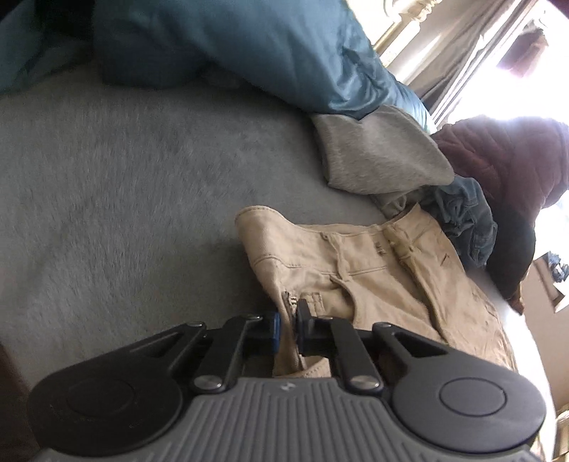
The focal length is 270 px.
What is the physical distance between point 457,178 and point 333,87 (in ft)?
0.853

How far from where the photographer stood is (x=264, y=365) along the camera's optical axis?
0.449 feet

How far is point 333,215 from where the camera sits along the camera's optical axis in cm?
27.8

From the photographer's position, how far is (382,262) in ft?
0.854

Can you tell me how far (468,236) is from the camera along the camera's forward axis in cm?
43.0

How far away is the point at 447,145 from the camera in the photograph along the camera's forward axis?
632mm

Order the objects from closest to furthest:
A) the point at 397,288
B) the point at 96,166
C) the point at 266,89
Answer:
the point at 96,166 → the point at 397,288 → the point at 266,89

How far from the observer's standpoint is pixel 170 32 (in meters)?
0.179

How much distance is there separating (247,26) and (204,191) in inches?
7.38

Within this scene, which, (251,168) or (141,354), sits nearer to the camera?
(141,354)

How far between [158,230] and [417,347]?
16.1cm

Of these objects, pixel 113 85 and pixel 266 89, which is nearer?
pixel 113 85

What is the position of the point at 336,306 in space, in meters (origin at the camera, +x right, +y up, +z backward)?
(0.034, -0.046, -0.181)

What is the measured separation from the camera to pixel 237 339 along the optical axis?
0.271 ft

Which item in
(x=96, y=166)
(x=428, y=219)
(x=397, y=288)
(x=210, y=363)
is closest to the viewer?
(x=210, y=363)

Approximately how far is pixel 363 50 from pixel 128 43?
0.502 m

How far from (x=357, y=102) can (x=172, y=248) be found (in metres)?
0.408

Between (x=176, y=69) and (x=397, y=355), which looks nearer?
(x=397, y=355)

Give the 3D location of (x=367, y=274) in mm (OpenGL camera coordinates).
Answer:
(71, -31, -231)

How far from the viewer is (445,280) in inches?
12.64

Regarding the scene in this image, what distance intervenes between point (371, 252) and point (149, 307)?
0.206 m

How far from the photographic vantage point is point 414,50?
101.8 cm

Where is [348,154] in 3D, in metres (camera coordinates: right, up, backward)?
(0.074, 0.109, -0.311)
